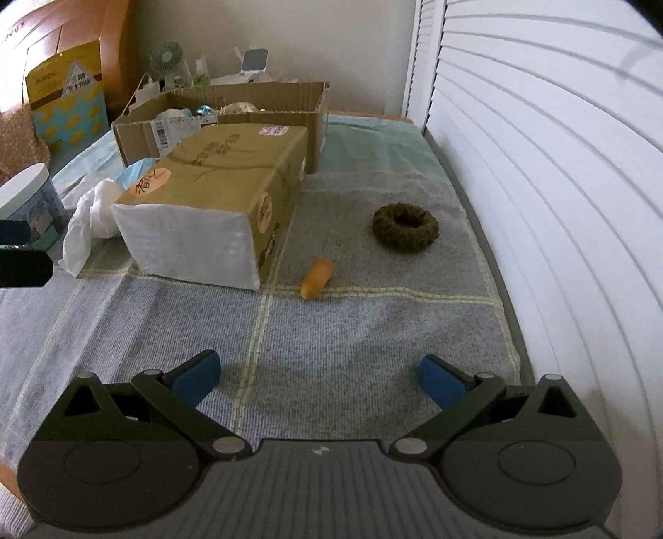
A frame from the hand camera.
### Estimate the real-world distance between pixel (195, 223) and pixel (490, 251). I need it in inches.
about 9in

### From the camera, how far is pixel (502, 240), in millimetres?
about 215mm

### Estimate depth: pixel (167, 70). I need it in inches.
about 24in

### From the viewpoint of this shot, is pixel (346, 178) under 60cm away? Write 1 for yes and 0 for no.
1

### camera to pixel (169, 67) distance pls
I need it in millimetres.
about 612mm

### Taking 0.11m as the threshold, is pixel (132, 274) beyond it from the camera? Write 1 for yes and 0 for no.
1

